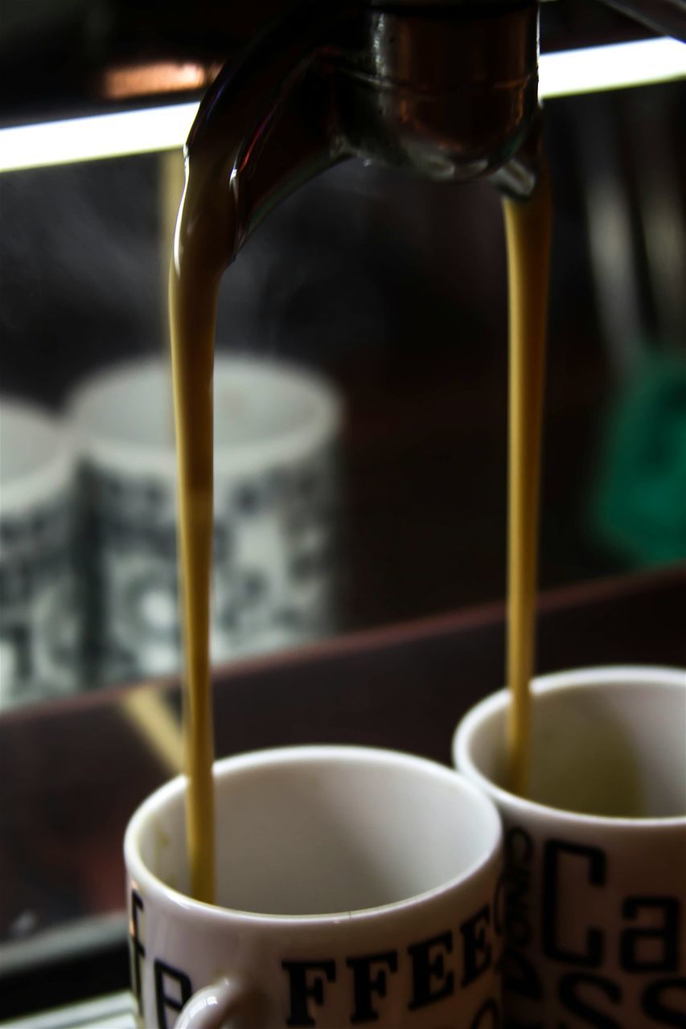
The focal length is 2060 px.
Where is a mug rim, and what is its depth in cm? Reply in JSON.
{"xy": [297, 756], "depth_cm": 38.3}
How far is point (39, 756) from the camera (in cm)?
42.3
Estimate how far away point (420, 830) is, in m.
0.38
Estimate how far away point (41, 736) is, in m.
0.42
